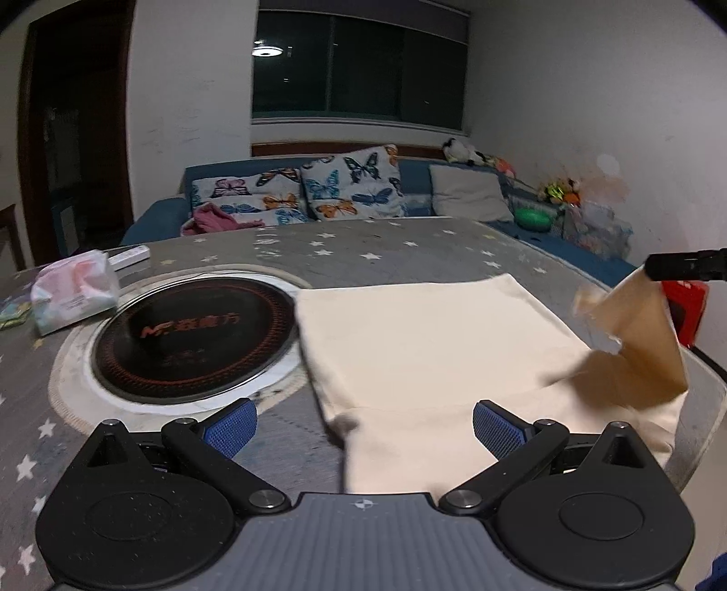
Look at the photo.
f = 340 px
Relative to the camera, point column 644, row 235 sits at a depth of 149.7 centimetres.
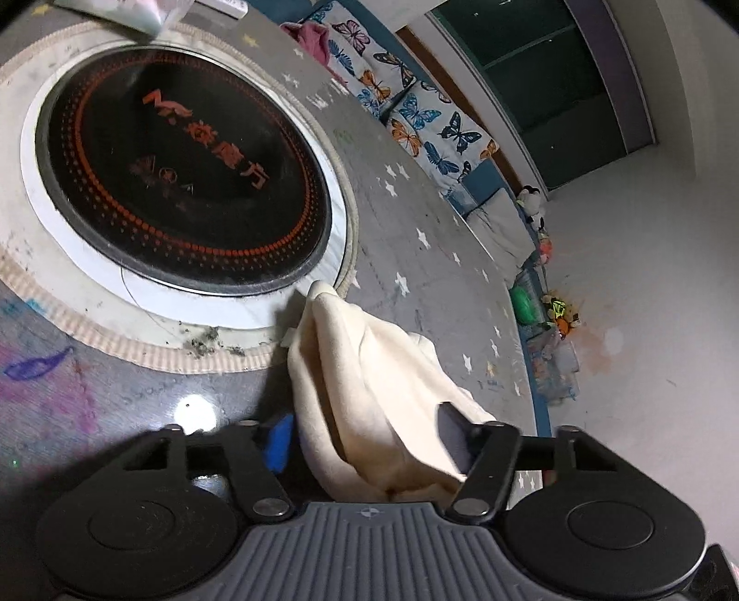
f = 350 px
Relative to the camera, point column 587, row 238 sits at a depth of 234.6 centimetres.
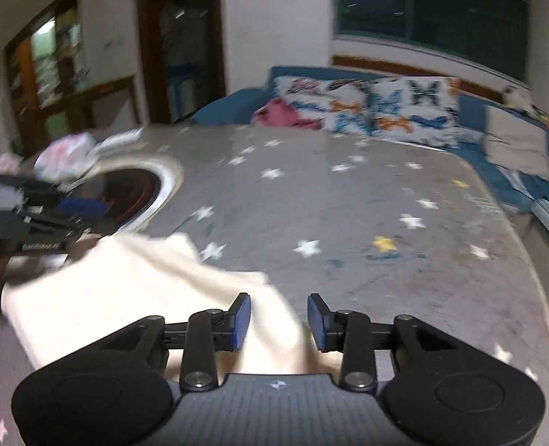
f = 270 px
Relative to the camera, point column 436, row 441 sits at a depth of 2.9 centimetres.
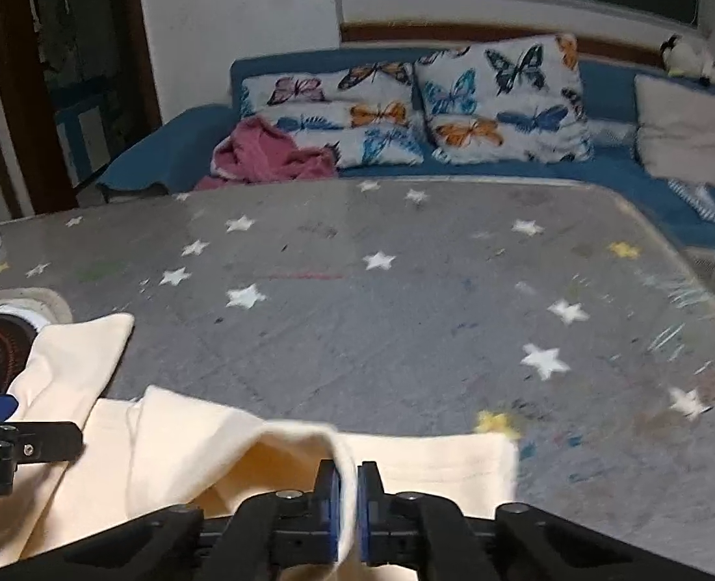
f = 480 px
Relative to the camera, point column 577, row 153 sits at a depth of 155.5 centimetres.
